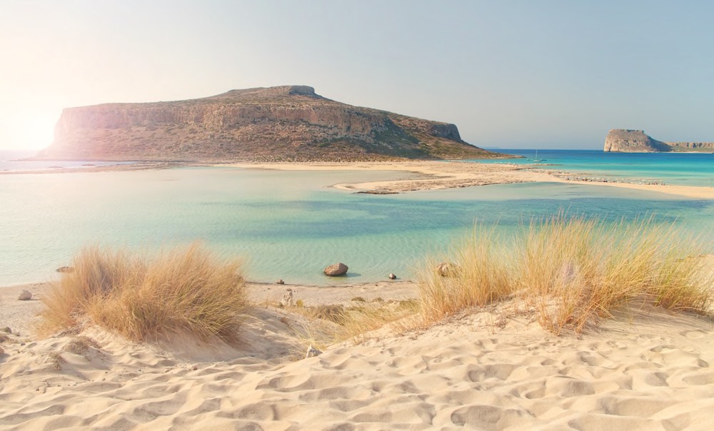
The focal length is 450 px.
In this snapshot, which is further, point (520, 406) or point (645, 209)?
point (645, 209)

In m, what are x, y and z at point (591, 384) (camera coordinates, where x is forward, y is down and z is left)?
(3.01, 1.15, -1.59)

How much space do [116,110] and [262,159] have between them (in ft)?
101

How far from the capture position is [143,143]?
59.4 metres

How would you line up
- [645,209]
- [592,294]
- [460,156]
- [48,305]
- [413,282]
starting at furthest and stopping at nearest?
[460,156]
[645,209]
[413,282]
[48,305]
[592,294]

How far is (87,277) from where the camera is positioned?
5.52 metres

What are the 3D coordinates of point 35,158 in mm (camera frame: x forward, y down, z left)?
(61156, -7886, 44133)

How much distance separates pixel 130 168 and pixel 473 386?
4365cm

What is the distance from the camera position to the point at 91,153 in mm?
59312

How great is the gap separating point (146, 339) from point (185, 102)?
80.4 metres

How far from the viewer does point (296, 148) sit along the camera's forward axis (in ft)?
192

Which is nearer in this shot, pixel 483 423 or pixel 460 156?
pixel 483 423

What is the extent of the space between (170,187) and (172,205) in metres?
8.03

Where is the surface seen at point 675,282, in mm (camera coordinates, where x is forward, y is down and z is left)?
(4566, 684, -3266)

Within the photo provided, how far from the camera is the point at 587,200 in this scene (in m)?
21.8

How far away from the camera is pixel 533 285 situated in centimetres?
468

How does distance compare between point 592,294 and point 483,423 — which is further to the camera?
point 592,294

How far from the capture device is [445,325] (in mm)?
4648

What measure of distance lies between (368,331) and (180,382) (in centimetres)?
217

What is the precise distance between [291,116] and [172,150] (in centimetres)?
1888

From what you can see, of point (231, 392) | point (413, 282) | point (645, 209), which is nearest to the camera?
point (231, 392)

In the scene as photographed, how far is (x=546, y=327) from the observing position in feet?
13.6

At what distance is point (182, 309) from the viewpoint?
4.79 m
